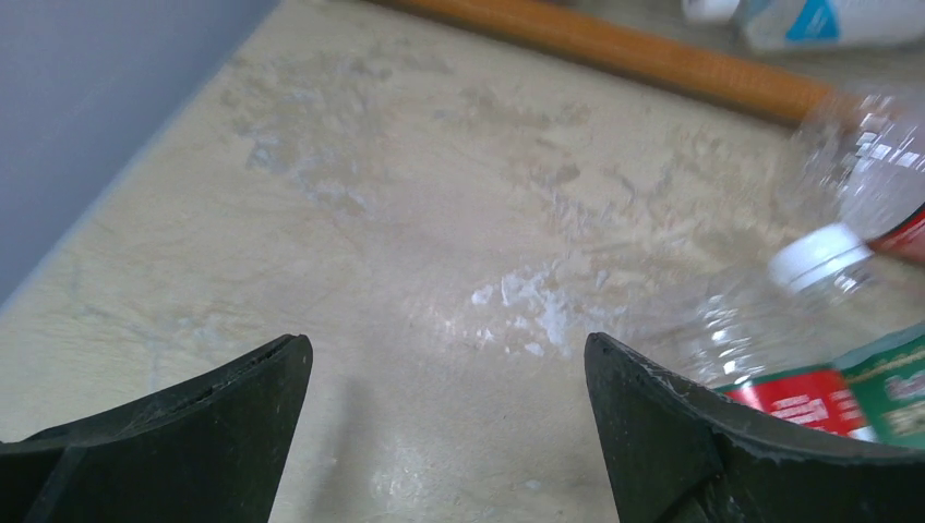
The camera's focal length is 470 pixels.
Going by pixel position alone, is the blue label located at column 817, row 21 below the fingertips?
no

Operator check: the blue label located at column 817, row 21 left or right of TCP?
right

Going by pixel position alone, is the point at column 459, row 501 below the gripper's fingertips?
yes

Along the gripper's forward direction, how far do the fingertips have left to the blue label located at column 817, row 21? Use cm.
15.0

